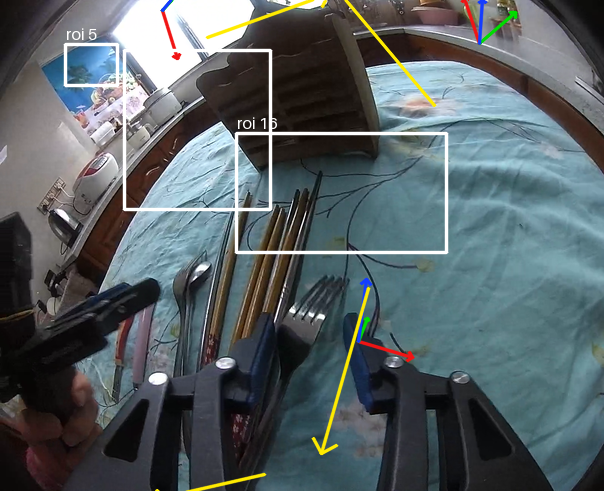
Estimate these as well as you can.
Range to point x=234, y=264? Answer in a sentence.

The camera sees point x=234, y=264 at a depth of 0.173 metres.

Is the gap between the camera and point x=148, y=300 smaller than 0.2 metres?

Yes.

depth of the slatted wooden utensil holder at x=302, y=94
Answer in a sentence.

The slatted wooden utensil holder at x=302, y=94 lies at roughly 0.158 metres from the camera.

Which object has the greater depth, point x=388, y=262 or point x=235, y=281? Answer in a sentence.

Of the pair point x=388, y=262 and point x=235, y=281, the one farther out is point x=235, y=281.

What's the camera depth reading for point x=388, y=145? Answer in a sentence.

Along the camera's viewing axis, point x=388, y=145 is 0.185 metres out.

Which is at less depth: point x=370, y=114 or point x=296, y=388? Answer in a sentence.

Looking at point x=370, y=114 and point x=296, y=388, the camera sits closer to point x=296, y=388.

